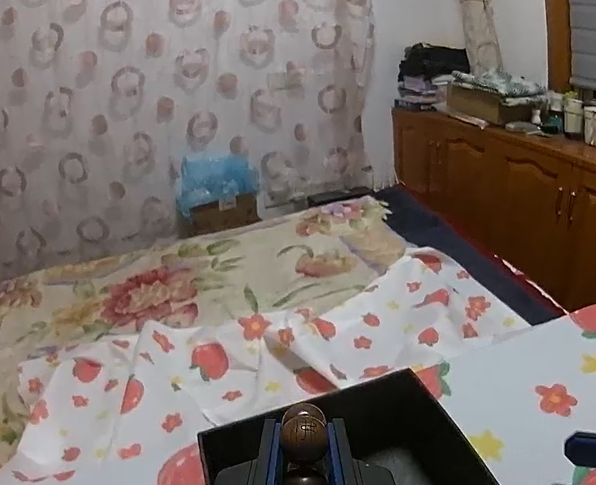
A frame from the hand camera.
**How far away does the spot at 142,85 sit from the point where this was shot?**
5.6 ft or so.

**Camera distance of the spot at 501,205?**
Maybe 5.1 ft.

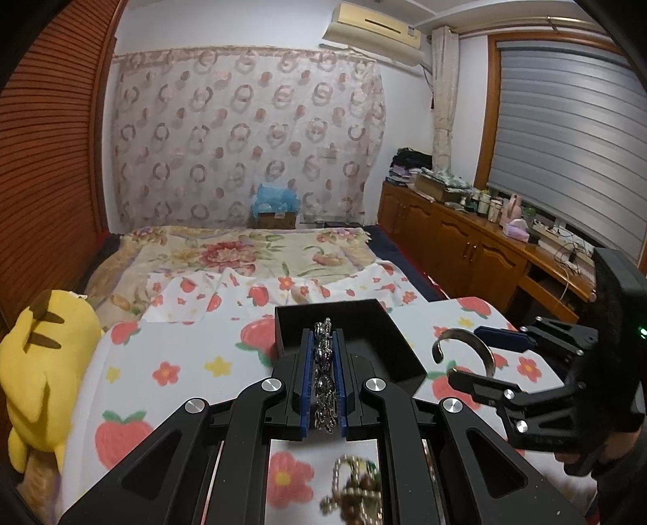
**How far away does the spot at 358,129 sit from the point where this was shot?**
6.0 ft or so.

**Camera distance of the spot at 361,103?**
Maybe 5.6 ft.

